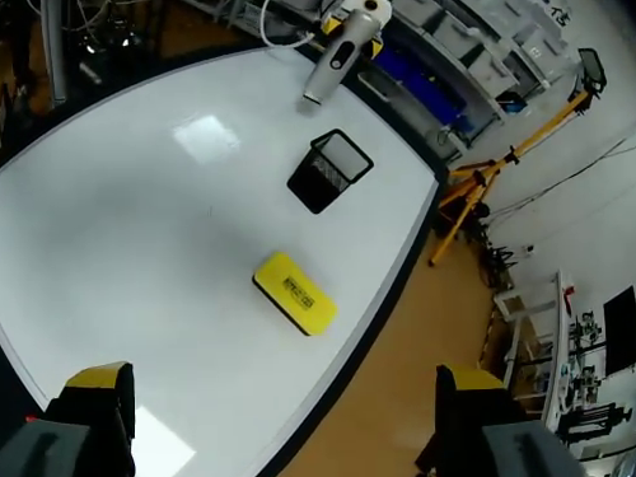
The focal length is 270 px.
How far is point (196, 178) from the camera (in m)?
0.360
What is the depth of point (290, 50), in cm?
61.0
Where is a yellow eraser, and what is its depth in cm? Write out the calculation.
Location: (283, 281)
Opposite edges: (264, 263), (327, 326)
Size in the image = √((327 - 264)² + (326 - 263)²) = 89 px
True size ≈ 11.1 cm
Depth = focal length × true size / size in the image = 270 × 11.1 / 89 = 33.7 cm
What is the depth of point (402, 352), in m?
1.328
